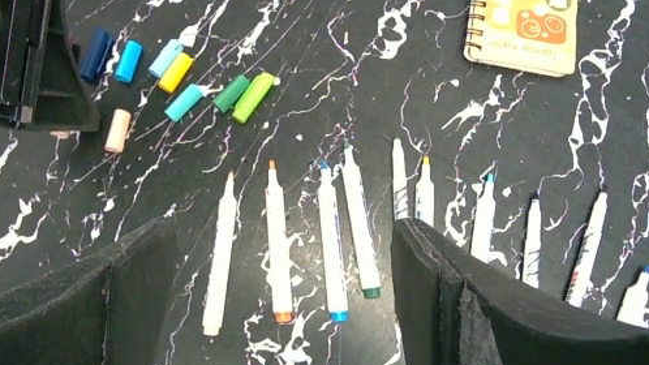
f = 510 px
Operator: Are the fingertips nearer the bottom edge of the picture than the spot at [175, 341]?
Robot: No.
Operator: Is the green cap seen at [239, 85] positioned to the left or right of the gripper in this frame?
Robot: Left.
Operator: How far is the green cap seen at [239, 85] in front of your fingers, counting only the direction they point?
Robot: 21.0 centimetres.
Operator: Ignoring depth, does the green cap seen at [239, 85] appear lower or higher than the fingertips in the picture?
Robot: Higher.
